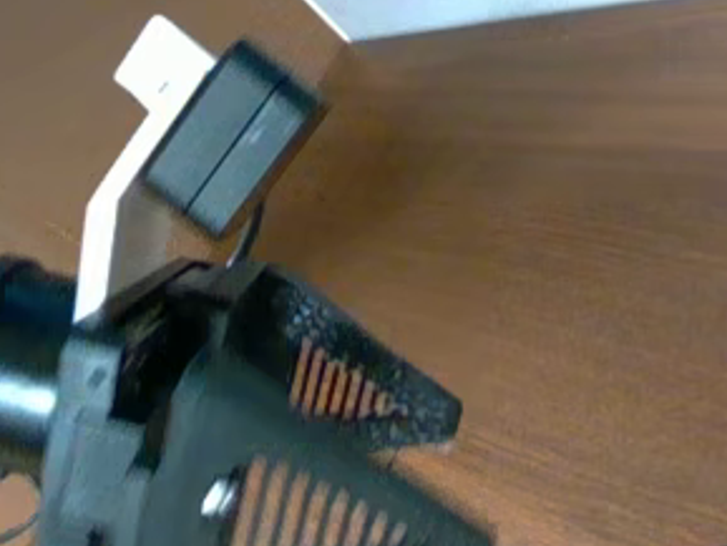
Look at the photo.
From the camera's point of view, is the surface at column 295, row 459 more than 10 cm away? Yes
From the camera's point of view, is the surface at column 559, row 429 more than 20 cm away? Yes
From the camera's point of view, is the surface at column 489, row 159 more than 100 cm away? No
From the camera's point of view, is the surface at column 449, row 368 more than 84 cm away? No
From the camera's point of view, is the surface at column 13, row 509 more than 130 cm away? No
